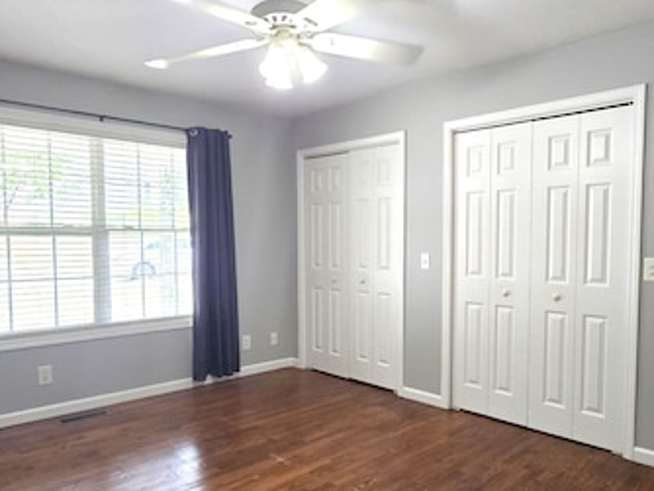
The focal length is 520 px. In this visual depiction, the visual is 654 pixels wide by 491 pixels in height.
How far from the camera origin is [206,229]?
448cm

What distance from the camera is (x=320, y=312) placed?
496 cm

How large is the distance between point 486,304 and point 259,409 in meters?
1.83

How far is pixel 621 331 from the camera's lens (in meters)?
2.80

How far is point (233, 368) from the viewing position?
460 centimetres

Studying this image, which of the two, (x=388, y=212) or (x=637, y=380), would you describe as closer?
(x=637, y=380)

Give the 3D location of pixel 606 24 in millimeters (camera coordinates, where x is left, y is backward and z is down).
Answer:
(-1524, -2780, -1188)

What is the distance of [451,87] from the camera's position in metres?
3.72

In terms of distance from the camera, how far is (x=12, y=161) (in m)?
3.78

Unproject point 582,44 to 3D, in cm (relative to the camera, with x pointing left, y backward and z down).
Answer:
(-151, -301, -117)

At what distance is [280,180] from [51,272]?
81.7 inches

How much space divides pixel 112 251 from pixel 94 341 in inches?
27.1

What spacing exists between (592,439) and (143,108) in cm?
396

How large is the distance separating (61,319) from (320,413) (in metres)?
1.98

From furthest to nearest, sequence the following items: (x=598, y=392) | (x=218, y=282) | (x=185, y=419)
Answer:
(x=218, y=282) → (x=185, y=419) → (x=598, y=392)

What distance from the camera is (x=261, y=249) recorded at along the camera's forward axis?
16.3ft

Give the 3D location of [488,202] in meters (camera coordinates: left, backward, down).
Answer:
(-1.12, -3.50, -0.28)

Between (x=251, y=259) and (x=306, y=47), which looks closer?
(x=306, y=47)

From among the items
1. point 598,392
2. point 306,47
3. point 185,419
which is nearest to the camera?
point 306,47

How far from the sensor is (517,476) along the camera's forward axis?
8.51 ft

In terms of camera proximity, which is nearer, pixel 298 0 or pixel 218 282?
pixel 298 0

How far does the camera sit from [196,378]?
175 inches

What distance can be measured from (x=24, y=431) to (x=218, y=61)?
2.73 m
